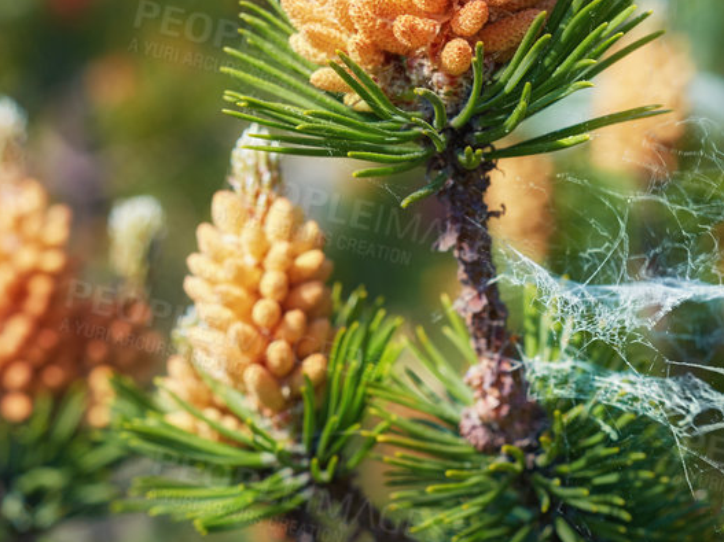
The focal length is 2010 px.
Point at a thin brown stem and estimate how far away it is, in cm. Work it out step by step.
Pixel: (485, 323)
Opposite edges: (455, 155), (508, 446)
Span in pixels = sqrt((508 - 455)**2 + (446 - 155)**2) = 296 px
Physical span ~ 3.3 cm
Depth = focal length * physical span / span in pixels = 2010 * 3.3 / 296 = 22.4 cm
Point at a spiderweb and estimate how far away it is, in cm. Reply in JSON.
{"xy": [695, 317], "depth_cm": 29.7}
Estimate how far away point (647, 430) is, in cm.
24.2
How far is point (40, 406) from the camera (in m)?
0.284
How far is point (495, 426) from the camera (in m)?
0.229
